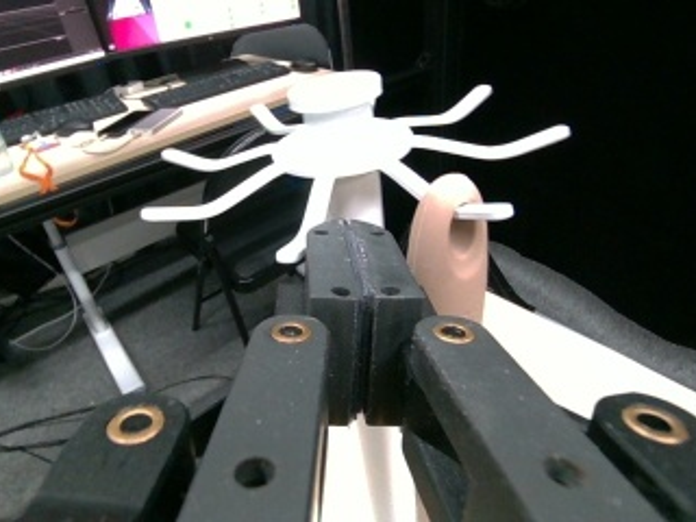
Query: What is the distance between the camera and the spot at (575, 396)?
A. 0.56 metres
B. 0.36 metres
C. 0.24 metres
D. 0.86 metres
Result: A. 0.56 metres
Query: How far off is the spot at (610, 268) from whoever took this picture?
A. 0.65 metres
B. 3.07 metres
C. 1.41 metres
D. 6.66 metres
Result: C. 1.41 metres
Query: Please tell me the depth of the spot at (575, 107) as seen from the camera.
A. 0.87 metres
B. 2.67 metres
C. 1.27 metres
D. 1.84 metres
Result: C. 1.27 metres
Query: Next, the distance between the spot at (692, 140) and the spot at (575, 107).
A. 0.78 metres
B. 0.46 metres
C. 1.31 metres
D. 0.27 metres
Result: D. 0.27 metres
